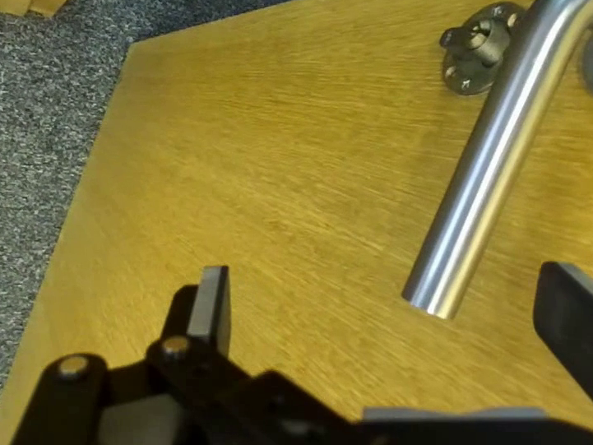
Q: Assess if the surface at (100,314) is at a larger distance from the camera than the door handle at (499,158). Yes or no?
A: Yes.
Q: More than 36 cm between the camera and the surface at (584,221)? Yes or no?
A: No.
